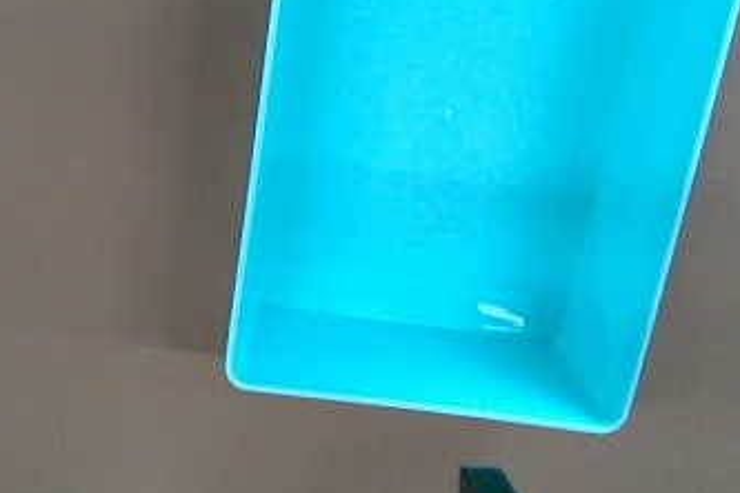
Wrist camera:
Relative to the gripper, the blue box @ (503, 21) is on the right.
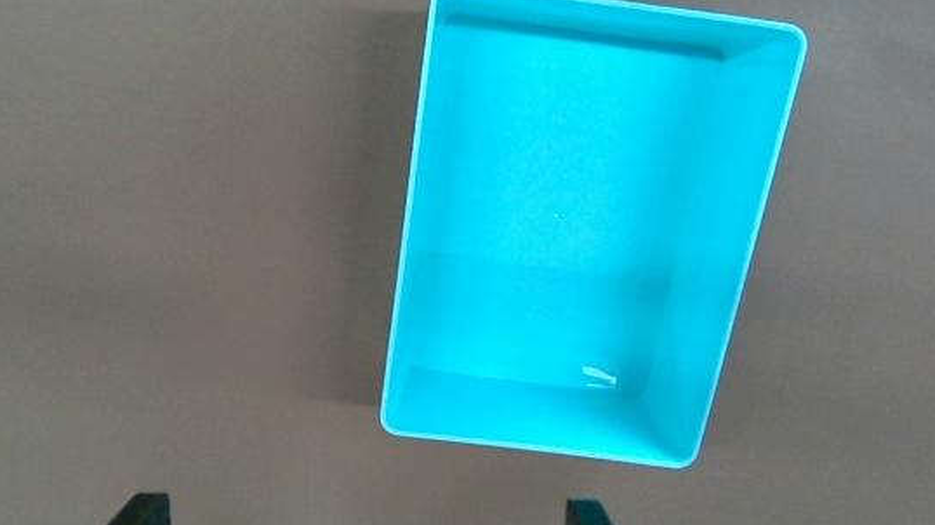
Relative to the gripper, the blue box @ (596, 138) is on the right.
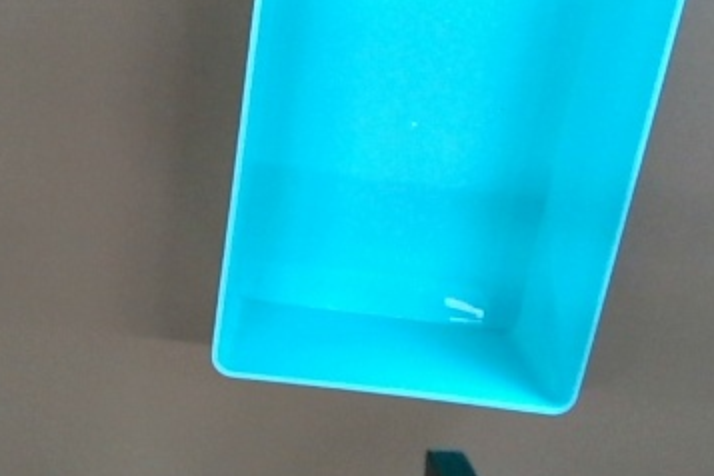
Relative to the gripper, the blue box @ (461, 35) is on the right.
